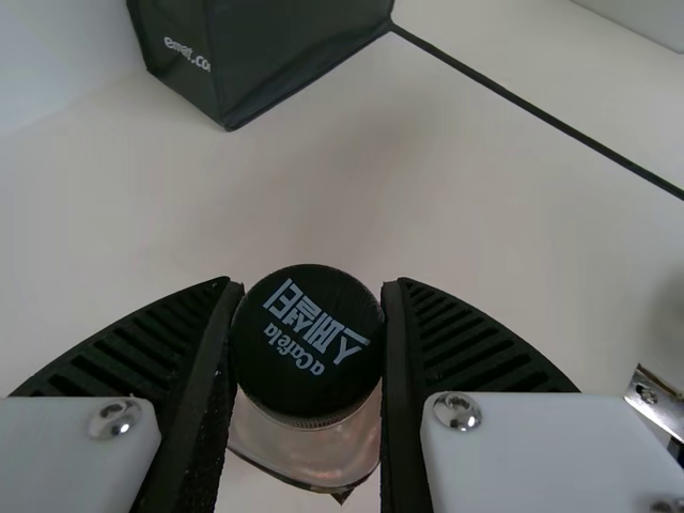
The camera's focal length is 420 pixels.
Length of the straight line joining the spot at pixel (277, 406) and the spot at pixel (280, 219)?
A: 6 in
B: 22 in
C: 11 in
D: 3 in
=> C
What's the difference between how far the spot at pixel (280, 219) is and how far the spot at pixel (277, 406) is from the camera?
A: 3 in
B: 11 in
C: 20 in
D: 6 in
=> B
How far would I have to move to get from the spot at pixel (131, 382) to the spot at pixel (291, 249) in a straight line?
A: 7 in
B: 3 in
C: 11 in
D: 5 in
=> C
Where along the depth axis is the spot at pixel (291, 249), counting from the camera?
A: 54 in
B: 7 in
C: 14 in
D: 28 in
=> C
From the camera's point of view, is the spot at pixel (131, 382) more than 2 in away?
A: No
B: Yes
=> B
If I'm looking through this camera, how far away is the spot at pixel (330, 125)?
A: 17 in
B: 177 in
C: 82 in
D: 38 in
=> A
